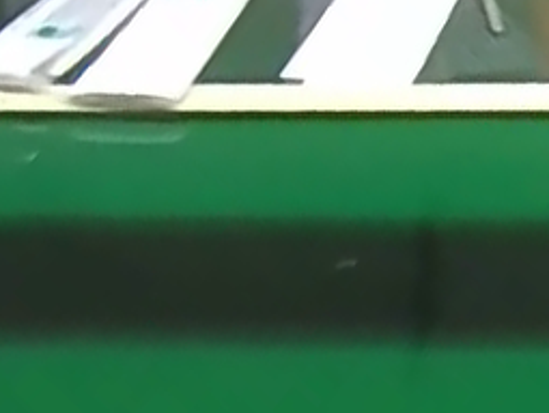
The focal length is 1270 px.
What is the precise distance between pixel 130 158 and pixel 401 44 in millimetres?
233

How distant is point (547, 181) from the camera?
92.7 centimetres

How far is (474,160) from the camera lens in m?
0.907

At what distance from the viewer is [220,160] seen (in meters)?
0.904

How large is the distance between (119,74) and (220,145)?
0.112m

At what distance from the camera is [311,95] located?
0.910 m

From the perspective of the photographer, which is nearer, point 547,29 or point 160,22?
point 160,22

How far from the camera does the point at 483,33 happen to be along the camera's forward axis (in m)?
0.980

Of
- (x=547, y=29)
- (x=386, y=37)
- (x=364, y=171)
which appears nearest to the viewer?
(x=364, y=171)

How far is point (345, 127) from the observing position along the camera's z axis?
0.898 meters

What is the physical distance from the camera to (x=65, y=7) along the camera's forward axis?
108.3 centimetres

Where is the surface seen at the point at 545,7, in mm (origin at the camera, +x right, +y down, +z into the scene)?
(256, -189, 1183)

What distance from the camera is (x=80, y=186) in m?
0.895

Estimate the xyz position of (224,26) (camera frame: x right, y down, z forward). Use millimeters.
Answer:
(-40, -146, 1039)

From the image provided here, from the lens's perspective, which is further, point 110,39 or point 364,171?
point 110,39

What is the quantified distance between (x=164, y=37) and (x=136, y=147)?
0.141 meters

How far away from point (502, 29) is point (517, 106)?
0.120 metres

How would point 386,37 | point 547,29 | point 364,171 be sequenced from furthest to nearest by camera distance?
1. point 547,29
2. point 386,37
3. point 364,171

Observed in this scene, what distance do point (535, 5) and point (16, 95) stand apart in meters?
0.515

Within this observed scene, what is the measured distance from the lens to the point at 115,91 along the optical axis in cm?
94.7

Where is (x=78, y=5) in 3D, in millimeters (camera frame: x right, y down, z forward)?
(-163, -169, 1086)

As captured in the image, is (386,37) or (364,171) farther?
(386,37)

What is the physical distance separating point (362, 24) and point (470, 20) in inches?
3.43
